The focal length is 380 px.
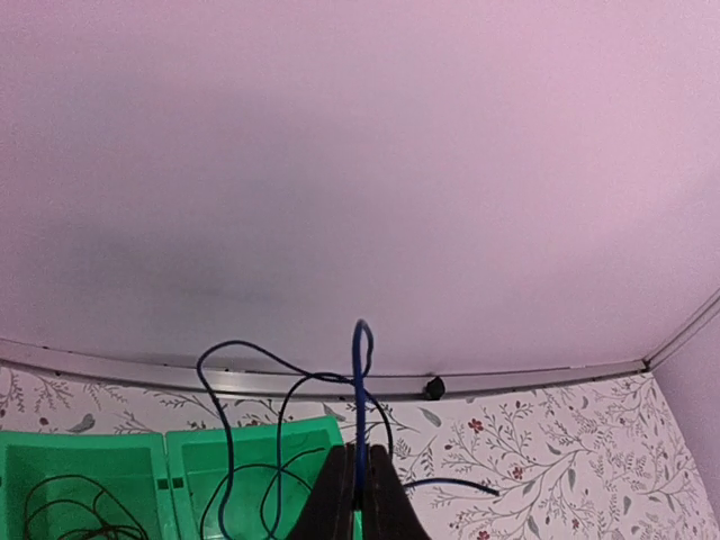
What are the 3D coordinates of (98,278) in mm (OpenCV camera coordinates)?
(-191, 10, 241)

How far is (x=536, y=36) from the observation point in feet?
0.553

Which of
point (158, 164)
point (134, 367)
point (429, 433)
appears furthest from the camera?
point (429, 433)

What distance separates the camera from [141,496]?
0.223 metres

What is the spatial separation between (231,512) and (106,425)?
0.126m

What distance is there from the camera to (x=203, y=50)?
15.2cm

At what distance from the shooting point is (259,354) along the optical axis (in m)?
0.346

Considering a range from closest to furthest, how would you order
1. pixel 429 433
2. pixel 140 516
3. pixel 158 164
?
pixel 158 164, pixel 140 516, pixel 429 433

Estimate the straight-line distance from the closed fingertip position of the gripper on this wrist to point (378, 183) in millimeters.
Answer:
169

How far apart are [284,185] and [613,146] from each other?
0.236m

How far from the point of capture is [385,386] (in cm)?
40.4

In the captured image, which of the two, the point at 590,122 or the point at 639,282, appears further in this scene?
the point at 639,282

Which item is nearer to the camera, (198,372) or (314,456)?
(314,456)

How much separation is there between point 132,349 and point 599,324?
1.809 ft

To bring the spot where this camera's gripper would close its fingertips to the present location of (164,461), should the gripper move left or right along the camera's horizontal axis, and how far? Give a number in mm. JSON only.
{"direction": "left", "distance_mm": 119}

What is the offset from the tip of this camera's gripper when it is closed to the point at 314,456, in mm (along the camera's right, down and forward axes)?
(-32, 95, 176)

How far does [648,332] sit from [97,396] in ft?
2.556

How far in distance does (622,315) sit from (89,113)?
60.4 cm

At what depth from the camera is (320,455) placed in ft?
0.869

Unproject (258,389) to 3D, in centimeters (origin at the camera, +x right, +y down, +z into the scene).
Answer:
(-9.5, 12.1, 35.2)

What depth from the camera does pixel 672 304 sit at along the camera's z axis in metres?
0.467

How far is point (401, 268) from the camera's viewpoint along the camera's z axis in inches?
11.37

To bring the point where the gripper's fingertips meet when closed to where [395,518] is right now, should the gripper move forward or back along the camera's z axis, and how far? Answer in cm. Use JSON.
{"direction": "back", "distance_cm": 3.4}

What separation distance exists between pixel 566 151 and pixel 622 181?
0.080m

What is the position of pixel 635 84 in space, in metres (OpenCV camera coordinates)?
(0.189, -0.122, 0.193)

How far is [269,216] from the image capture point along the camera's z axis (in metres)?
0.232
